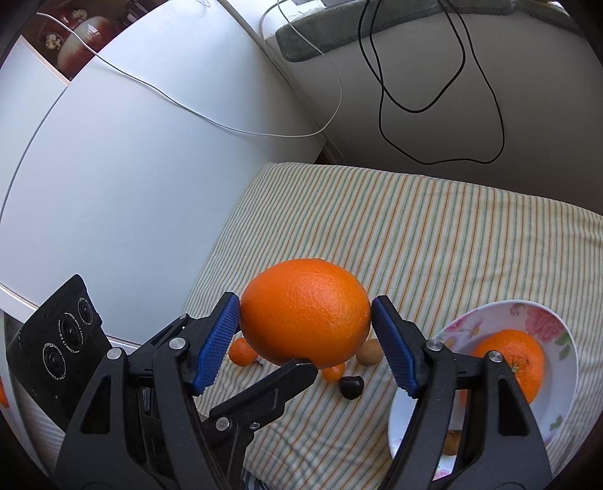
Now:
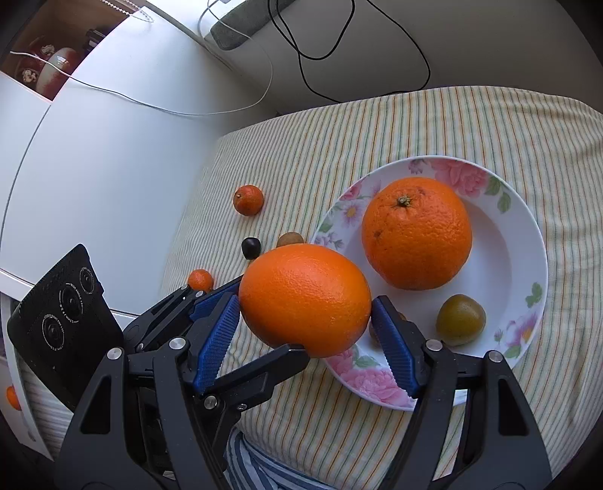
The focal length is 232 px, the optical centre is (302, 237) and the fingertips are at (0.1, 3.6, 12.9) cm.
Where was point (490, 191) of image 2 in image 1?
[559, 341]
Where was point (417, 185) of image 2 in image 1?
[525, 352]
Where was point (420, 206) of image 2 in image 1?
[522, 377]
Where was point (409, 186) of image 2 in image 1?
[519, 354]
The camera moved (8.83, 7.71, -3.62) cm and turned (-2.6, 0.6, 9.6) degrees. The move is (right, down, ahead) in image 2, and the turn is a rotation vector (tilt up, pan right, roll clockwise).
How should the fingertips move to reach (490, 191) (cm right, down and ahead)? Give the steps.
Match in image 1: (559, 341)
Lens distortion: too large to triangulate
Depth ≈ 11.8 cm
Right of the camera ≈ 13.0 cm
Down from the camera ≈ -3.2 cm
Offset = (right, down, depth) - fingertips = (13.0, -3.2, 11.8) - (0.1, 3.6, 12.9) = (12.9, -6.8, -1.1) cm
If I closed now, would that point be between the fingertips? no
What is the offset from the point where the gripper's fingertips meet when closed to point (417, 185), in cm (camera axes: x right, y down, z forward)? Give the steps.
Match in image 1: (525, 352)
Lens distortion: too large to triangulate
Depth ≈ 12.1 cm
Right of the camera ≈ 6.7 cm
Down from the camera ≈ -3.0 cm
Offset = (right, down, depth) - fingertips = (6.7, -3.0, 12.1) - (0.1, 3.6, 12.9) = (6.6, -6.6, -0.8) cm
If I closed now, would that point be between the fingertips? no
